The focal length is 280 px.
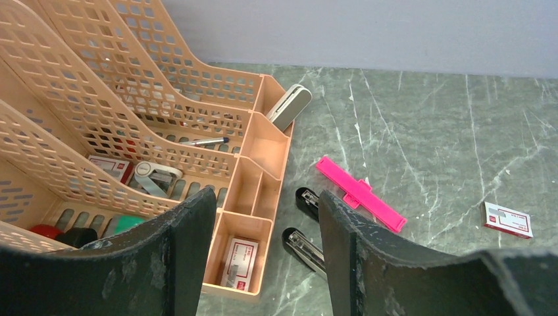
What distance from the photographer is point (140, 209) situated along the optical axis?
0.39 m

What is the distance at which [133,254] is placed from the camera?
6.5 cm

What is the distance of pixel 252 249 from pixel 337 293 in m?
0.30

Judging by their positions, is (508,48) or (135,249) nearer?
(135,249)

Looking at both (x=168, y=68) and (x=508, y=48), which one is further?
(x=508, y=48)

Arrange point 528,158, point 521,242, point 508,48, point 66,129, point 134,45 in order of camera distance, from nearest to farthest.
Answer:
1. point 134,45
2. point 66,129
3. point 521,242
4. point 528,158
5. point 508,48

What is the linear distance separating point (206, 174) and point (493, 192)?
47.8cm

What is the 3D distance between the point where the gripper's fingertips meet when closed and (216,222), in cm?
21.6

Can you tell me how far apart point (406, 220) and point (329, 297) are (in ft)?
0.56

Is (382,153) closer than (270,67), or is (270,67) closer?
(382,153)

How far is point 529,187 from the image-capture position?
482 millimetres

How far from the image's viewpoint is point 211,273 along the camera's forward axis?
338 millimetres

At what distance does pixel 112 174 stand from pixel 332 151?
14.09 inches

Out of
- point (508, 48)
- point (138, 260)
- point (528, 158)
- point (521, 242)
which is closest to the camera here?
point (138, 260)

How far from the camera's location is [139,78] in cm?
41.1

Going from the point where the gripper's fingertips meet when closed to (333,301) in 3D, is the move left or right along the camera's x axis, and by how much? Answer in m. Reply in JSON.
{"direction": "right", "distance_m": 0.028}

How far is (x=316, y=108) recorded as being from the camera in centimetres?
55.2

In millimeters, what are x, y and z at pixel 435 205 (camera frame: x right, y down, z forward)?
(254, 73, 455)

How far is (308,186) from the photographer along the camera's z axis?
1.511ft

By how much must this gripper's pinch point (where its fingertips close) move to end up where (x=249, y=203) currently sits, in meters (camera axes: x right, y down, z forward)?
(-0.037, 0.047, 0.274)

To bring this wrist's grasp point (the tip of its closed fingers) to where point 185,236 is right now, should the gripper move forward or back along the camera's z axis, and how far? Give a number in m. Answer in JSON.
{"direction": "back", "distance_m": 0.050}

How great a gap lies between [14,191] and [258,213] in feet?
1.00

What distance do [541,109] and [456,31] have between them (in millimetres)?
248

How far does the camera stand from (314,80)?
0.59 metres

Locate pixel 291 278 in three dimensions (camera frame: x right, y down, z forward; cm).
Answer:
(1.8, 16.1, 38.4)

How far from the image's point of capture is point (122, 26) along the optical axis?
13.43 inches

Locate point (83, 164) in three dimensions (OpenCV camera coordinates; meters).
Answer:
(-0.208, 0.005, 0.300)
